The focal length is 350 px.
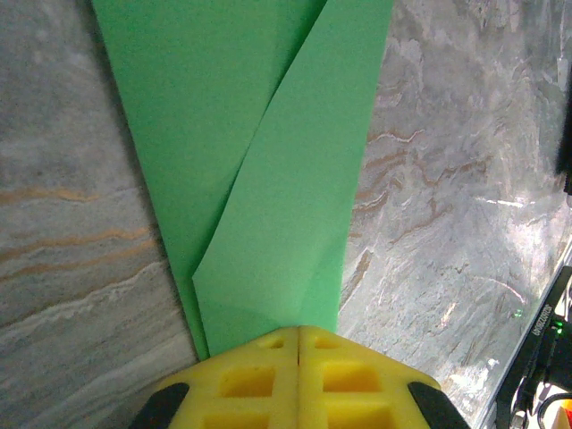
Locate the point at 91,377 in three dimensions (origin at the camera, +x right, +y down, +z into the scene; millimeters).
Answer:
(-35, 28, 61)

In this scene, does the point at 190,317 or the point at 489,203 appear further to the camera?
the point at 489,203

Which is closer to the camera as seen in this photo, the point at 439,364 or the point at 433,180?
the point at 433,180

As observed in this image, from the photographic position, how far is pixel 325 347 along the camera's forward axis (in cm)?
8.0

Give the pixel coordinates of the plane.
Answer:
[298,344]

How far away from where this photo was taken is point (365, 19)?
8.9 centimetres

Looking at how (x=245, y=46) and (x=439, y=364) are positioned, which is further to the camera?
(x=439, y=364)

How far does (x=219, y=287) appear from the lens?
0.074 metres

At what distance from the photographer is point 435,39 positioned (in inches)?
4.61

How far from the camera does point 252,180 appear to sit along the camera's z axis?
7.4 centimetres

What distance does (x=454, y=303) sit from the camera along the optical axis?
0.174 meters

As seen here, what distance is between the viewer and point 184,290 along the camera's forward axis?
0.069 m

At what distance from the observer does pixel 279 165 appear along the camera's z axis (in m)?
0.078

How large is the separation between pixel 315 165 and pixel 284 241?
0.020 metres

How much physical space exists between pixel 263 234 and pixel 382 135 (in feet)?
0.172

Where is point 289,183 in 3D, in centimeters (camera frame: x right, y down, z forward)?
(0.0, -0.7, 8.1)

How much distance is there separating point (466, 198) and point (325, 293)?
0.321ft

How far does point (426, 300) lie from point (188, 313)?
0.114m
